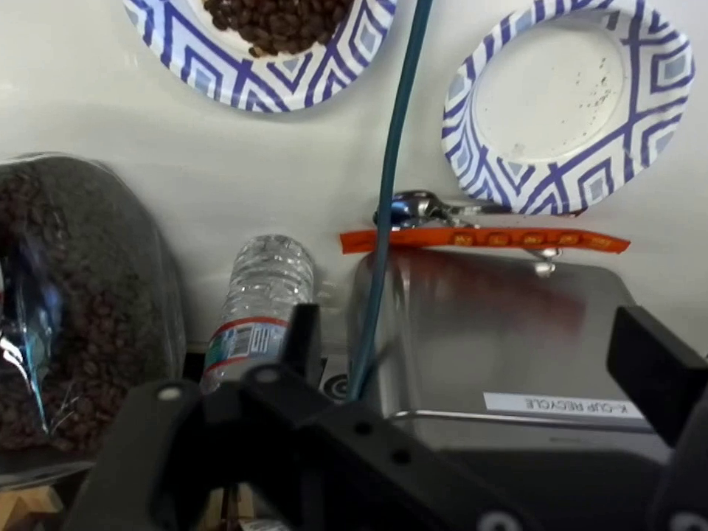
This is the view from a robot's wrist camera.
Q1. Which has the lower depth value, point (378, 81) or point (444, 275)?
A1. point (378, 81)

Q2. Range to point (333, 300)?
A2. approximately 0.488 m

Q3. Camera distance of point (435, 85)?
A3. approximately 0.363 m

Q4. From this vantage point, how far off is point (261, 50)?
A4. approximately 0.337 m

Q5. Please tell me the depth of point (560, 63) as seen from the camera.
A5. approximately 0.353 m

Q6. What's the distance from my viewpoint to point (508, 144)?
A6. approximately 0.388 m

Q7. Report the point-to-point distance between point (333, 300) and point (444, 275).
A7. approximately 0.110 m

